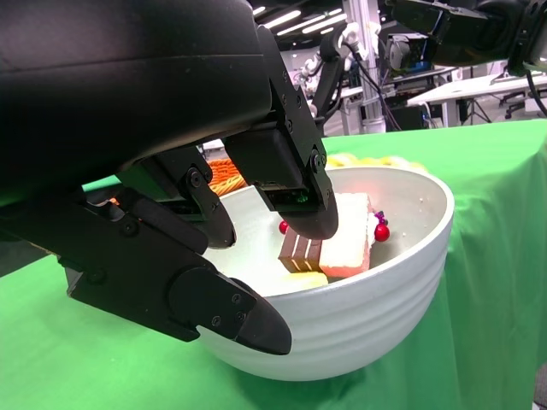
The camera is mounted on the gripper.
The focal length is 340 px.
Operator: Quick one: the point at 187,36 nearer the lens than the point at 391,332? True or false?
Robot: true
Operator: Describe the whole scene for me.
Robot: A black robotic gripper reaches over a bowl on a cloth-covered table, with items that look like toy cake pieces inside the bowl. Behind it is an indoor workspace with tables, cables, other equipment and bright ceiling lights.
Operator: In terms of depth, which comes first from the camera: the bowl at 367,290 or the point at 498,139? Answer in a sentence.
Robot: Of the bowl at 367,290 and the point at 498,139, nearest the camera position is the bowl at 367,290.
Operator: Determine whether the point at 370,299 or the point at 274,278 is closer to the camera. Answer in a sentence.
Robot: Between the point at 370,299 and the point at 274,278, the one that comes first in depth is the point at 370,299.
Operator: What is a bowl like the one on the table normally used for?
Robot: It is normally used for holding, mixing or serving food.
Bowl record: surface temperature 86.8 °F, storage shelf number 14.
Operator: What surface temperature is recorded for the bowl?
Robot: The recorded surface temperature of the bowl is 86.8 °F.
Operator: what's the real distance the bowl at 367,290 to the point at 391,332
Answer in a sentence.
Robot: The distance separating the bowl at 367,290 and the point at 391,332 is roughly 3.7 centimeters.
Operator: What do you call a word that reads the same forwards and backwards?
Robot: A palindrome
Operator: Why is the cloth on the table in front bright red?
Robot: The cloth on that table is actually green, not red.
